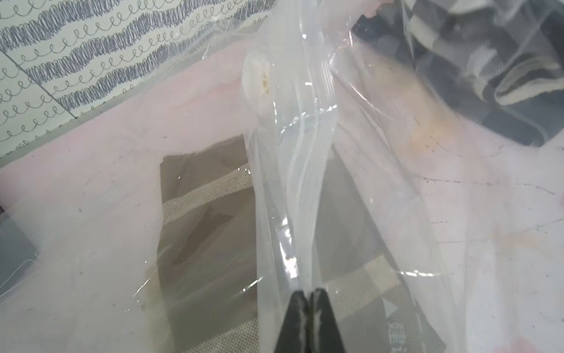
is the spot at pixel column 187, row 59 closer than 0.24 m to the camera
No
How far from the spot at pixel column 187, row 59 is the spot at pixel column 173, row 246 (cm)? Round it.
Around 30 cm
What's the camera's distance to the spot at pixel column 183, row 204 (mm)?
Around 398 mm
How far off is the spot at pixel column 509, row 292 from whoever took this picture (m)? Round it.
Around 0.29 m
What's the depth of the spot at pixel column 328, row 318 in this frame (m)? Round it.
Around 0.09 m
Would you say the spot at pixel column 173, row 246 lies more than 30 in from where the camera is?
No
